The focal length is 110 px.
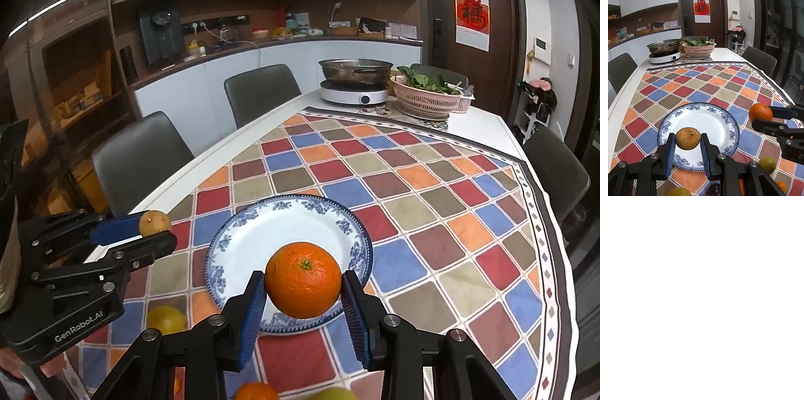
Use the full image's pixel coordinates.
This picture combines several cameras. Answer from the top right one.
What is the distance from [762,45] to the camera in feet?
5.399

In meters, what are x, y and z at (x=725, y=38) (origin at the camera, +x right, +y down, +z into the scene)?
(0.475, -1.299, 2.085)

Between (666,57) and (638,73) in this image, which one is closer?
(638,73)

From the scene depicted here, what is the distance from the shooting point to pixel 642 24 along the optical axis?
1462 mm

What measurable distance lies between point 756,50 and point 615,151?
3.532 ft

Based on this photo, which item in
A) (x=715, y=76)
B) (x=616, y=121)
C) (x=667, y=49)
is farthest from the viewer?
(x=667, y=49)

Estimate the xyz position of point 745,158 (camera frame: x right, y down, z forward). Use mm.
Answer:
(104, 144, 228)

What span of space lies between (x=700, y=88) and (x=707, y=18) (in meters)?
2.207

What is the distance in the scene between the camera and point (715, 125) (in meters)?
0.302

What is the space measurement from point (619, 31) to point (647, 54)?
0.912 meters

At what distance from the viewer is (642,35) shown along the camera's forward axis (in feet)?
4.662

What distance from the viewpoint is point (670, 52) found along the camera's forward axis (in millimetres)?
698

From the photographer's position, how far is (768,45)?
66.49 inches

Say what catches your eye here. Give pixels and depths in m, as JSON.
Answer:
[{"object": "blue-and-white plate", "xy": [717, 123], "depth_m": 0.309}, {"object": "pan", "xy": [663, 47], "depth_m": 0.639}, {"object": "pink colander", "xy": [698, 50], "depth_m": 0.681}, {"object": "orange", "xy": [760, 112], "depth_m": 0.141}, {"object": "brown round fruit", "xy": [688, 138], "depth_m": 0.096}]

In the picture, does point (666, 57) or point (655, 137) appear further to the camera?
point (666, 57)

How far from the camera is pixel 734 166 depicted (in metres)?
0.065

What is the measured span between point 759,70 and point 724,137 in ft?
1.926

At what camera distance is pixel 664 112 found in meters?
0.339
